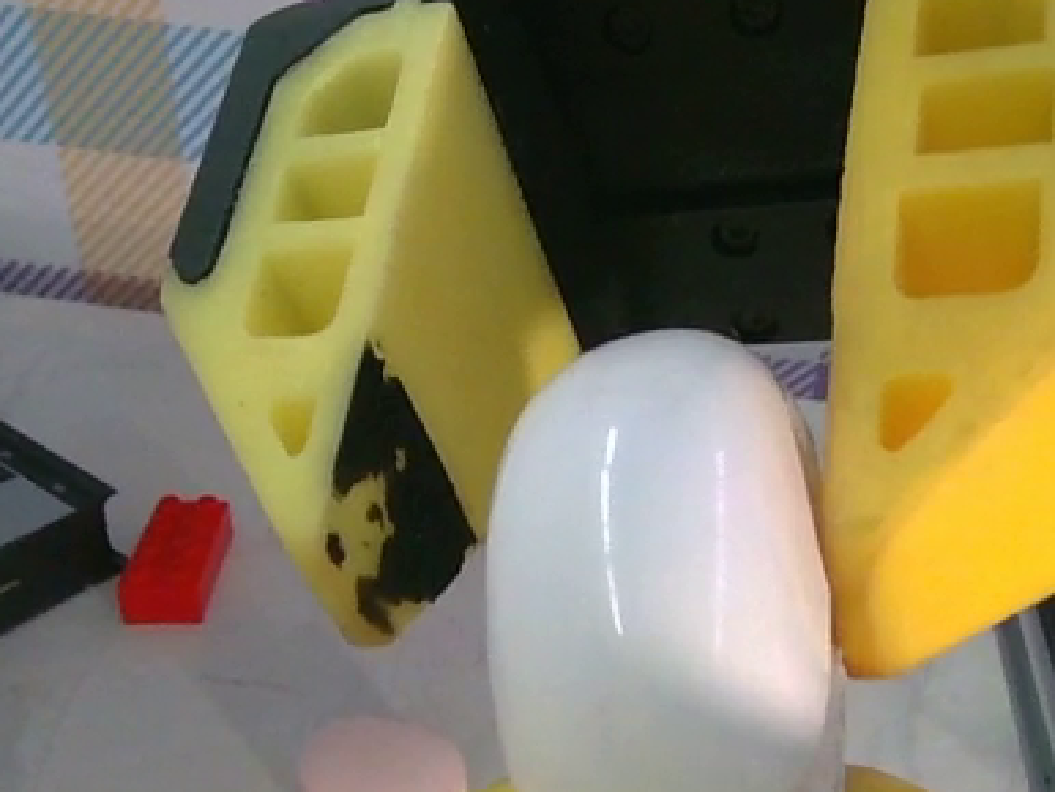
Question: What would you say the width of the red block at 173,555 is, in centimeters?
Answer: about 3.8cm

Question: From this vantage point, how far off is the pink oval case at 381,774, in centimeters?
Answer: about 36.5cm

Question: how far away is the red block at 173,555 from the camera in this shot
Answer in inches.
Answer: about 18.0in

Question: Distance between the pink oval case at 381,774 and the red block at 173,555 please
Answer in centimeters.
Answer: about 16.2cm

